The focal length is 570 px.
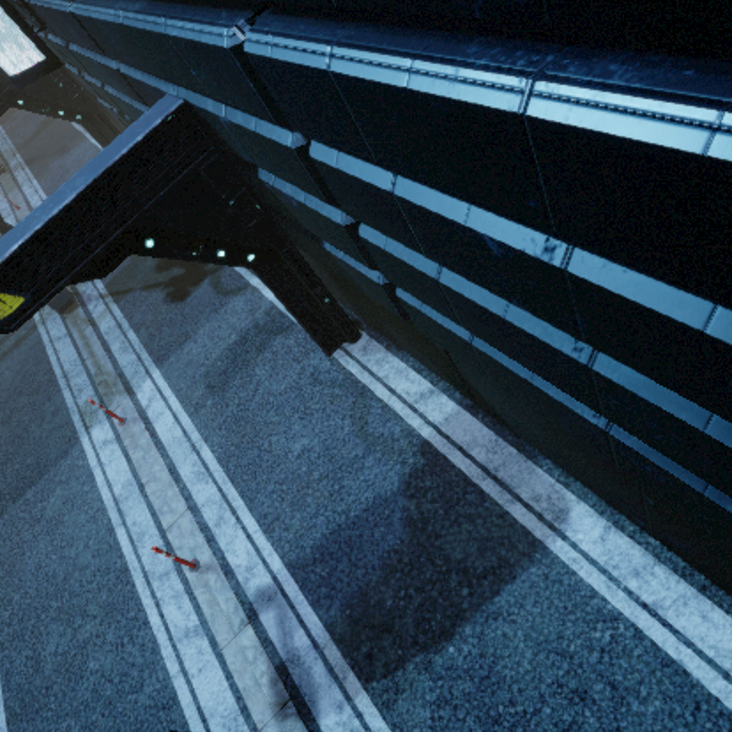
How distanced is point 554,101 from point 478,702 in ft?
21.0

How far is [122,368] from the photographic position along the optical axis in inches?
518

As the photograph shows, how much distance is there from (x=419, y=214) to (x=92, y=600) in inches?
361

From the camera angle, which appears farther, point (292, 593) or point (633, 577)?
point (292, 593)

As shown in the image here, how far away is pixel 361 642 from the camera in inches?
288

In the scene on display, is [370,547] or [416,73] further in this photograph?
[370,547]

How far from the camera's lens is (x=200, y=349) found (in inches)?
481

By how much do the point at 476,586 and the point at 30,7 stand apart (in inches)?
526

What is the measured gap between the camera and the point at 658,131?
184 centimetres

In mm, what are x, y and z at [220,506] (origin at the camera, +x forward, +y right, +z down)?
(9571, -2463, 2368)

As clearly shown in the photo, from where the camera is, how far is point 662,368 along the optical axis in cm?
294

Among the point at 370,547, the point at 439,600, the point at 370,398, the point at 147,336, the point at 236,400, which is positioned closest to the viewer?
the point at 439,600

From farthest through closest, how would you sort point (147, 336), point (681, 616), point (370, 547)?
point (147, 336)
point (370, 547)
point (681, 616)

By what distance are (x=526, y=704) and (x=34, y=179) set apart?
87.0 feet

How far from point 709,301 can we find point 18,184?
2885 centimetres

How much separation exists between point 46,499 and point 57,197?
7487 millimetres

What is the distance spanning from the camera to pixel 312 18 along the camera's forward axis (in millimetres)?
3566

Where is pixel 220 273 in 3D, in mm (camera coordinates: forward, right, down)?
(13528, -3509, -2236)

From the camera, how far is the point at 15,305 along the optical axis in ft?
22.1

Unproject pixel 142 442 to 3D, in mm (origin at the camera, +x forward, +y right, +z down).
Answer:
(11317, -4480, 1536)

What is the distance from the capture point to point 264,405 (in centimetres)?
1042

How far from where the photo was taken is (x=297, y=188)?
20.4 feet

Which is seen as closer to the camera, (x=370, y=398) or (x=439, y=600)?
(x=439, y=600)
